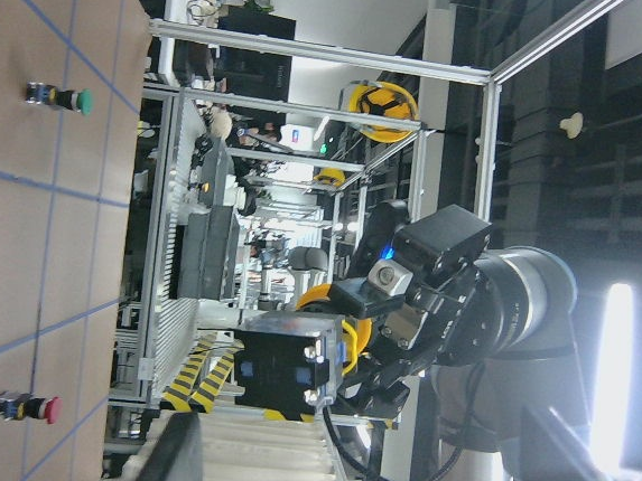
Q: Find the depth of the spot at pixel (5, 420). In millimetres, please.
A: 761
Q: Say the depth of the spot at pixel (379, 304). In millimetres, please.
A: 312
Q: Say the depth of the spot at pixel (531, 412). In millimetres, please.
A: 141
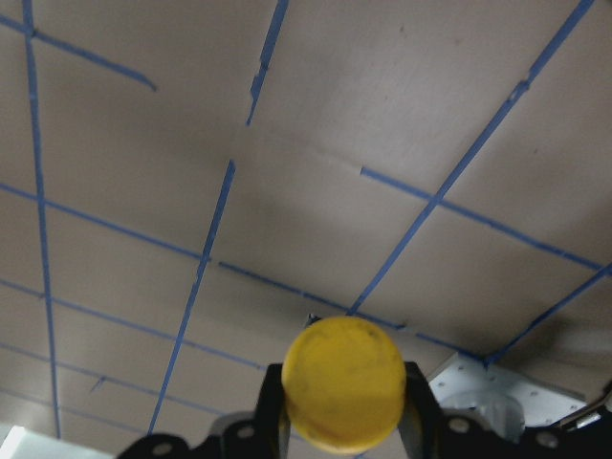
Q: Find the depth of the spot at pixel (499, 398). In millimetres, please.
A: 745
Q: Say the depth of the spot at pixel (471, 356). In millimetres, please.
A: 727
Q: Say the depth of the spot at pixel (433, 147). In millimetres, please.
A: 484
